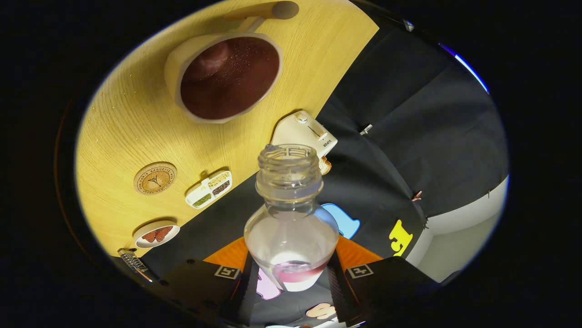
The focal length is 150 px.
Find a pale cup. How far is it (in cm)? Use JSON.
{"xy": [224, 75], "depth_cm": 11.8}
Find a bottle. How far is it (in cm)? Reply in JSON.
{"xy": [291, 218], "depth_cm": 8.3}
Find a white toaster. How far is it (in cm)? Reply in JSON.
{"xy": [304, 132], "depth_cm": 39.4}
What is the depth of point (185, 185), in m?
0.278
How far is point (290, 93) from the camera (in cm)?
32.9
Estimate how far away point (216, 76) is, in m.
0.120
